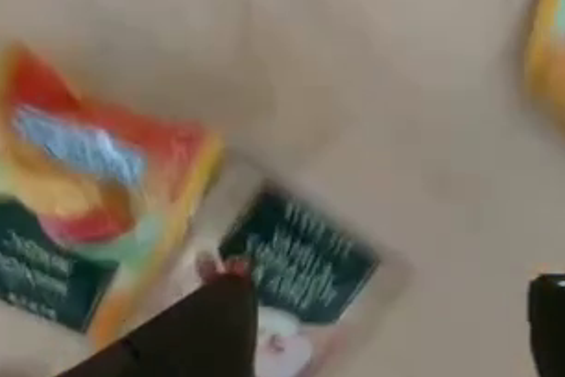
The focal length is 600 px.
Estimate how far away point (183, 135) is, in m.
0.17
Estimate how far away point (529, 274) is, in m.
0.20
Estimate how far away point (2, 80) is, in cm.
16.0
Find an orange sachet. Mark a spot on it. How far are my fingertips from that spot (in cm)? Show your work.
Where the fingertips would meet: pixel (396, 284), depth: about 10.9 cm
Orange sachet: pixel (58, 200), depth: about 16.6 cm
Forward = object depth - fingertip depth = 16.6 - 10.9 = 5.7 cm
Right of the fingertips: about -8.9 cm
Down from the fingertips: about -1.4 cm
Distance = sqrt(forward^2 + right^2 + down^2) = sqrt(5.7^2 + (-8.9)^2 + (-1.4)^2) = 10.7 cm
